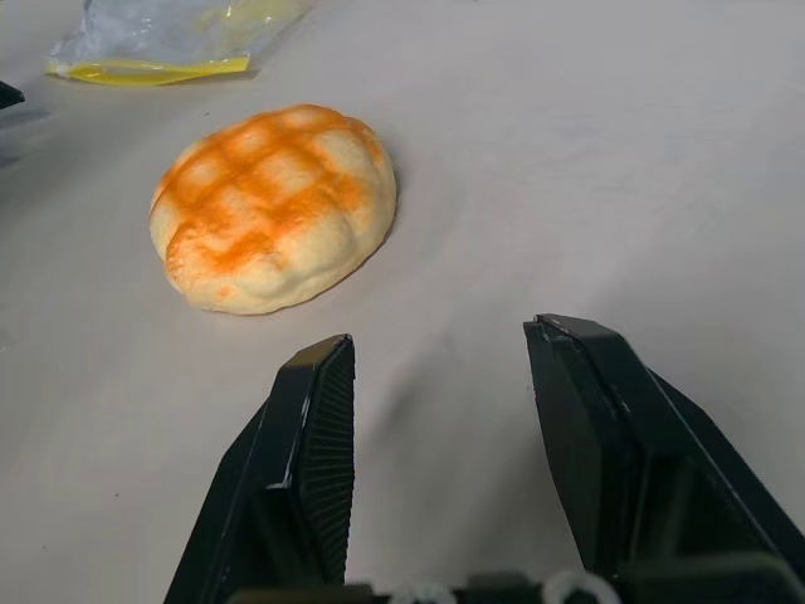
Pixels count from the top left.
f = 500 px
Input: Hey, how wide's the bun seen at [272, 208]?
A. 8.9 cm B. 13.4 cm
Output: A
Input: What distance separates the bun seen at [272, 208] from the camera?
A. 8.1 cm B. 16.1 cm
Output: B
